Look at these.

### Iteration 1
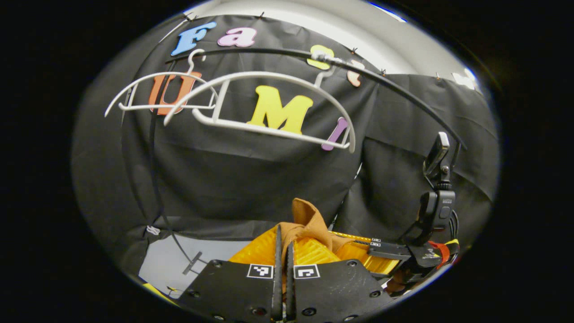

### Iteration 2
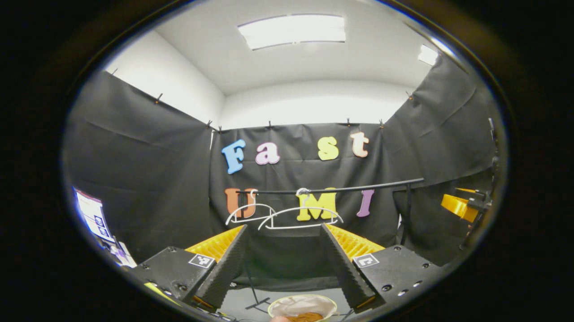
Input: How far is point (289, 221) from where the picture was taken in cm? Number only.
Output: 104.2
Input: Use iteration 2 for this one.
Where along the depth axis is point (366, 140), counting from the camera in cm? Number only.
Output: 107.6
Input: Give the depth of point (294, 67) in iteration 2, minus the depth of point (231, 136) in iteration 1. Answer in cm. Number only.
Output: 122.8
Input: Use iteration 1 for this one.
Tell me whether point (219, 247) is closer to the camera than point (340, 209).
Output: yes
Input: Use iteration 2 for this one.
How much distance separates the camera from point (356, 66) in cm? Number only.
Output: 163.7
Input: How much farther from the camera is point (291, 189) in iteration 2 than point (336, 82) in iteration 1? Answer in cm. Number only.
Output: 35.1
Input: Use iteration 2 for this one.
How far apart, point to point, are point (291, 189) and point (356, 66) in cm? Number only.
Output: 245.0
